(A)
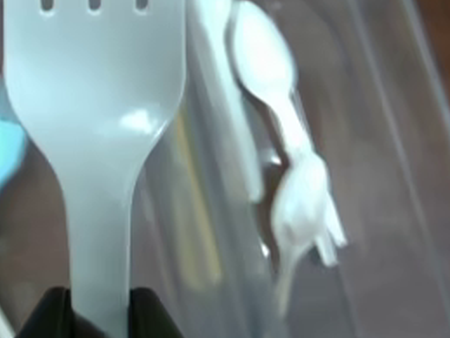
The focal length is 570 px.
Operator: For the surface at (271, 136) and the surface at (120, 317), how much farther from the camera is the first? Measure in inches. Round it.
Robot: 11 inches
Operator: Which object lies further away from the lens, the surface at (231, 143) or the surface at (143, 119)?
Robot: the surface at (231, 143)
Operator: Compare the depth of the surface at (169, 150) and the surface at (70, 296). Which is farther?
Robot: the surface at (169, 150)
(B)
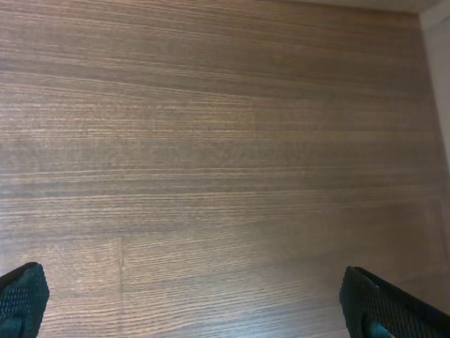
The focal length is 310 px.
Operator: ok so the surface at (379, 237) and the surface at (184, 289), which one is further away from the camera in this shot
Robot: the surface at (379, 237)
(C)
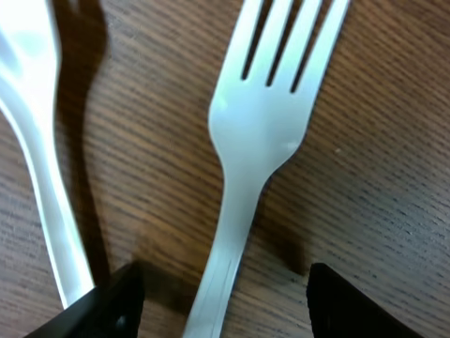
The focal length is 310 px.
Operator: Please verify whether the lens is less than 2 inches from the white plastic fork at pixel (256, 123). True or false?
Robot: false
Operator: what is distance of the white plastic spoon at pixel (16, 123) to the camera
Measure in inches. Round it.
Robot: 3 inches
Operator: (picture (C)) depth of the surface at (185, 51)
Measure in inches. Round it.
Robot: 3 inches
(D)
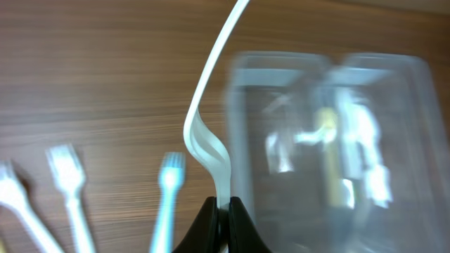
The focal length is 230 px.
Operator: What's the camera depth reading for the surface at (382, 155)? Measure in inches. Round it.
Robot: 16 inches
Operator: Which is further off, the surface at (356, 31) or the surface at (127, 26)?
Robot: the surface at (356, 31)
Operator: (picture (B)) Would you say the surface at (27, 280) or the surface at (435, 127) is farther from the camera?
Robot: the surface at (435, 127)
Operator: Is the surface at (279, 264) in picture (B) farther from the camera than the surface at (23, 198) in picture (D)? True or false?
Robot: true
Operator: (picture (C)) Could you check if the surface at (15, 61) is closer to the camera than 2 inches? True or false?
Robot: false
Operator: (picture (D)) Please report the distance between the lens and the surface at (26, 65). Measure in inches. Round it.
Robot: 12 inches
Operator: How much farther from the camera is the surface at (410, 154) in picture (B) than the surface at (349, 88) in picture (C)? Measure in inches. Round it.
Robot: 15 inches
